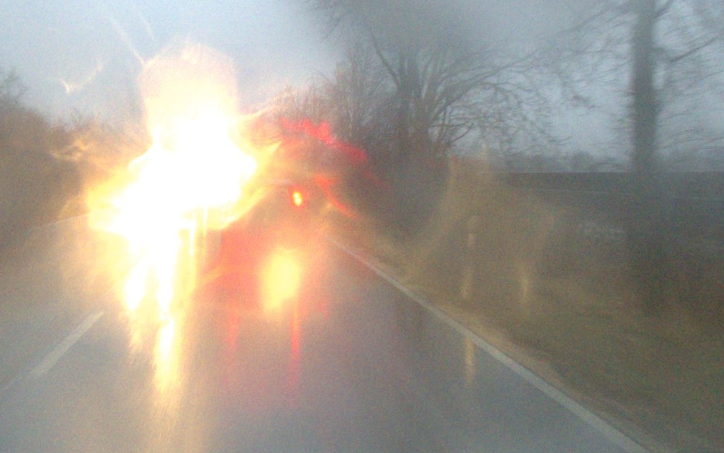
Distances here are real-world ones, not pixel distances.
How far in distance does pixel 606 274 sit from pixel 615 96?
6384mm

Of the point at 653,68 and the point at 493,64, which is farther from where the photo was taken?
the point at 493,64

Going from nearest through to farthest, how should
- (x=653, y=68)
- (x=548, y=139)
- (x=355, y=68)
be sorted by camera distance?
(x=653, y=68), (x=548, y=139), (x=355, y=68)

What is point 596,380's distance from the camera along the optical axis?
27.7ft

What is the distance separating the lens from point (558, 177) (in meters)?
22.0

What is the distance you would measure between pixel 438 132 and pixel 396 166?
6848 mm

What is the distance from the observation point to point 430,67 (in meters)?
30.6

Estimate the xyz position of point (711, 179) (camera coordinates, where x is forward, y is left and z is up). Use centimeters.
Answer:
(1635, -519, 69)

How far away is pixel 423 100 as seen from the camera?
30.7 m

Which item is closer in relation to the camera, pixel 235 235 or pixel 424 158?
pixel 235 235

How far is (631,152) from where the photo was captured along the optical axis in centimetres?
1420

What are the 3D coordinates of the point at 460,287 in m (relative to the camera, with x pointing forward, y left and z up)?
(14.05, -1.27, -0.75)

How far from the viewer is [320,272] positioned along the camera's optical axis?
18485 millimetres

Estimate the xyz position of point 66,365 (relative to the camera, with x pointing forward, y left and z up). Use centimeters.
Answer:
(852, 240, -108)

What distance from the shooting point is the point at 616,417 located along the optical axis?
286 inches

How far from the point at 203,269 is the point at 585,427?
472 inches

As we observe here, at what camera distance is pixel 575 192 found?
71.5 ft

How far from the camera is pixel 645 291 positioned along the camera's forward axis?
553 inches

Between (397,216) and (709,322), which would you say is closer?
(709,322)

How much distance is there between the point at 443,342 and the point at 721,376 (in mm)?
4937

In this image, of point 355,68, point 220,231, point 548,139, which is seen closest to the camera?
point 220,231

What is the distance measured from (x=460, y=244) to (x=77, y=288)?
5037 mm

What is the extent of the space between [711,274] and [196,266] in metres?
8.20
